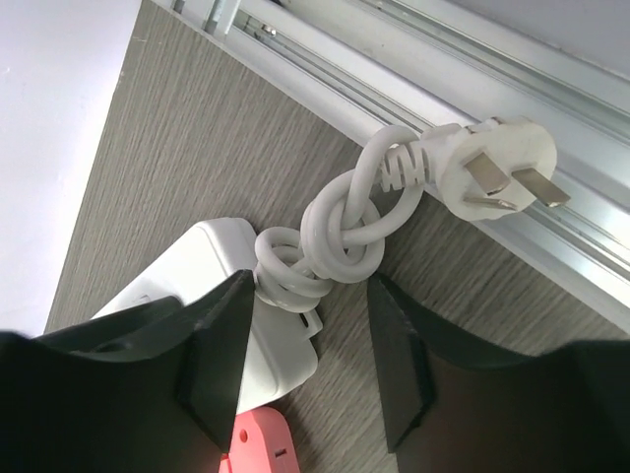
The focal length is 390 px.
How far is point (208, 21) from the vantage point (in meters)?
0.19

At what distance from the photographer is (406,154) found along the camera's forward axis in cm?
11.8

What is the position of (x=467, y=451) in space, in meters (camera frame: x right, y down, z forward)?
(0.023, 0.032, 0.057)

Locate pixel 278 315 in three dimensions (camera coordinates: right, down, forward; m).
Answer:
(-0.016, 0.033, 0.159)

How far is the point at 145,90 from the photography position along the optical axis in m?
0.21

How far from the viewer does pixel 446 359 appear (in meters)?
0.06

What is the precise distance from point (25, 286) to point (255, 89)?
0.23 m

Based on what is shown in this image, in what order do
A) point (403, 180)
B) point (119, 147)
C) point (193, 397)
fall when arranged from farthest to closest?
point (119, 147) > point (403, 180) > point (193, 397)

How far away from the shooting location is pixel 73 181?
24.7 centimetres

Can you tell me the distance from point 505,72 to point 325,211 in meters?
0.08

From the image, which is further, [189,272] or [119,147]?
[119,147]

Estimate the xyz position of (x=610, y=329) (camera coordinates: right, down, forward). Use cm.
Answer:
(8.8, 2.8, 11.4)

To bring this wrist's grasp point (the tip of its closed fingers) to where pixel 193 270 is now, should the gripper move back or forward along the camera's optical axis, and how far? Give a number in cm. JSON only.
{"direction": "forward", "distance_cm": 2.3}

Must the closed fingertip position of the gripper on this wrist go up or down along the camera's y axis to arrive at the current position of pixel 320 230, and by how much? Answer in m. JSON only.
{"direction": "up", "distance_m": 0.020}

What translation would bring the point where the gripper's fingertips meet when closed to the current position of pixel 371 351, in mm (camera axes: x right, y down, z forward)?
(25, 28, 5)

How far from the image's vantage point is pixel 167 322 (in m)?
0.09

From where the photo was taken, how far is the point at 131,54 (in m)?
0.21

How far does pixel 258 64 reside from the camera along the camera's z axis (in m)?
0.17

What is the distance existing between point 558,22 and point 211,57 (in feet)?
0.47

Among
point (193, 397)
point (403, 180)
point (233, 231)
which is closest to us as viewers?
point (193, 397)

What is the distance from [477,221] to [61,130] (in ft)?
0.76

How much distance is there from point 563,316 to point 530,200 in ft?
0.13

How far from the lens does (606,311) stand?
0.11m

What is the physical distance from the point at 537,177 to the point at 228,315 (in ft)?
0.31

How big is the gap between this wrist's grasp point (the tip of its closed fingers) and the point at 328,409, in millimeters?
62

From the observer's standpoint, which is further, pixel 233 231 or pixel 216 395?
pixel 233 231

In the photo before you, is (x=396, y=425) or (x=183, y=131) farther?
(x=183, y=131)
